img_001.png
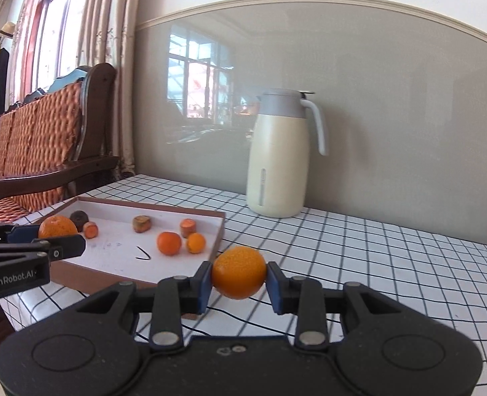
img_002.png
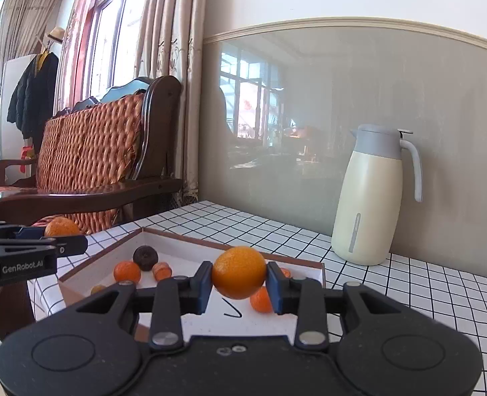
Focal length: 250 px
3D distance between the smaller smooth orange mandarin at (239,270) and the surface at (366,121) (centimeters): 54
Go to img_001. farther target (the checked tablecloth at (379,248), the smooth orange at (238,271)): checked tablecloth
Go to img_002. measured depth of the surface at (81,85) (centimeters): 160
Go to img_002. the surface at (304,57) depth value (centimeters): 57
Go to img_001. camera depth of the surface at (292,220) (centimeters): 53
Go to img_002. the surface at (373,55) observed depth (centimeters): 47
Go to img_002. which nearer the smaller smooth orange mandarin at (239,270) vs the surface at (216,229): smaller smooth orange mandarin at (239,270)
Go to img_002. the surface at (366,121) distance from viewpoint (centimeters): 52
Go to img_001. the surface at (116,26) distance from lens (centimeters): 65
